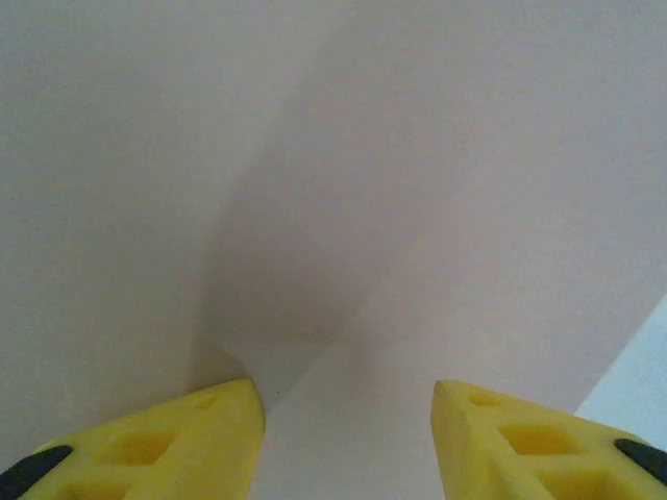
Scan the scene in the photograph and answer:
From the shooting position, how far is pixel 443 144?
0.327 feet

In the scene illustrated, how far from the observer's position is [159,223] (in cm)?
7.6

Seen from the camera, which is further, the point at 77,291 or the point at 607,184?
the point at 607,184

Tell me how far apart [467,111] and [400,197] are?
0.092ft

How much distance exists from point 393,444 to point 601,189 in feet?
0.330

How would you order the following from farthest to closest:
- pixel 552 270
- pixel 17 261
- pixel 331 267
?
pixel 552 270, pixel 331 267, pixel 17 261

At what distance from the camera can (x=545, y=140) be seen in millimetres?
114

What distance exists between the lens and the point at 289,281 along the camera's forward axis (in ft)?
0.291

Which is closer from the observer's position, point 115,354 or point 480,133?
point 115,354

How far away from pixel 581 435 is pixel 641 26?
0.406ft

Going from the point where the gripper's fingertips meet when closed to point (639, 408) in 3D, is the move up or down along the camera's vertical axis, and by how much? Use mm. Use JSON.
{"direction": "down", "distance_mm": 28}

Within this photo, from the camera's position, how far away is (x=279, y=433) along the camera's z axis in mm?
95

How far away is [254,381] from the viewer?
0.299ft

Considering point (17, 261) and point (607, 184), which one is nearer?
point (17, 261)

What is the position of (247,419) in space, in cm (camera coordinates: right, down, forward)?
(-1.9, 3.7, 9.0)

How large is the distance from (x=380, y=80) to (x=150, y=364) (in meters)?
0.076

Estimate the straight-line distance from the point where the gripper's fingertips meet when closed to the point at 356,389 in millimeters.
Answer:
9

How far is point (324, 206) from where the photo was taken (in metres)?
0.089

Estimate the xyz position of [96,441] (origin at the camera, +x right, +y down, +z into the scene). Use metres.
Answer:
(-0.039, 0.031, 0.066)

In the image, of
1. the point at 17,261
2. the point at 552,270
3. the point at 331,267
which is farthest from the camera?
the point at 552,270

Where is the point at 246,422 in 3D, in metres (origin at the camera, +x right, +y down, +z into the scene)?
(-0.019, 0.038, 0.089)

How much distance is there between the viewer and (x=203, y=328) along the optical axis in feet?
0.275

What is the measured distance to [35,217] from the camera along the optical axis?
68mm

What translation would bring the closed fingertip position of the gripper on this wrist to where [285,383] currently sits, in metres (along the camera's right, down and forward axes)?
(-0.013, -0.004, 0.000)

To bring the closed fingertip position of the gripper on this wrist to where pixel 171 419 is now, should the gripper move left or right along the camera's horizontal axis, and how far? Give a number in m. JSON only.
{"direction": "left", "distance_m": 0.031}

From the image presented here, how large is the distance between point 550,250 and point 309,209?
79 mm

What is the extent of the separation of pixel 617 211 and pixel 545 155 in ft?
0.133
